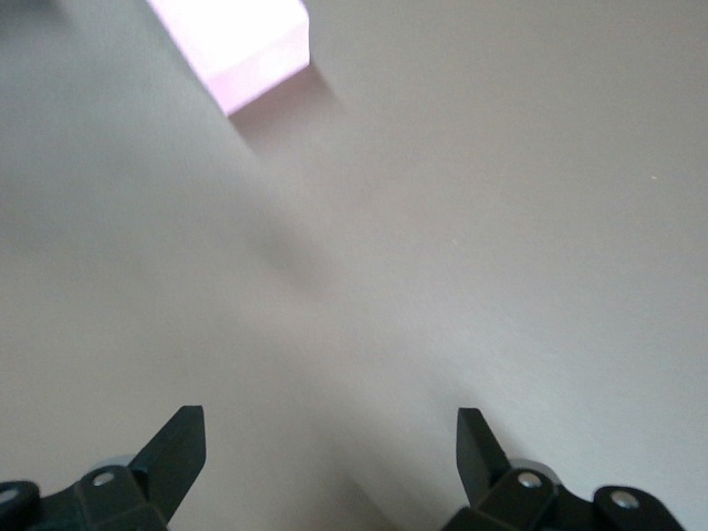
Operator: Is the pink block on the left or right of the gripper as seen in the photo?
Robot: left
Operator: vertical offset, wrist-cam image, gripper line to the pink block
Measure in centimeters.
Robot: 16.8 cm up
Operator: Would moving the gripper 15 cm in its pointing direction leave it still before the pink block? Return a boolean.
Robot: false
